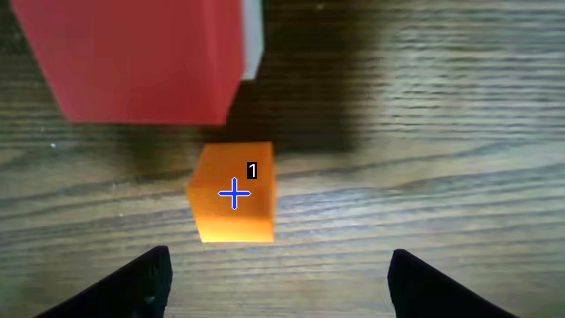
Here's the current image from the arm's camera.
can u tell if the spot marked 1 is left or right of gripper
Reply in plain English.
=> Relative to the end effector, the spot marked 1 falls on the left.
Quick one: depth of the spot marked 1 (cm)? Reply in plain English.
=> In camera coordinates, the spot marked 1 has a depth of 8.9 centimeters.
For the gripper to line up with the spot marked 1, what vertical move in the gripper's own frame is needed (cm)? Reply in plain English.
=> The tool-frame vertical offset from the gripper line to the spot marked 1 comes out to 2.6 centimeters up.
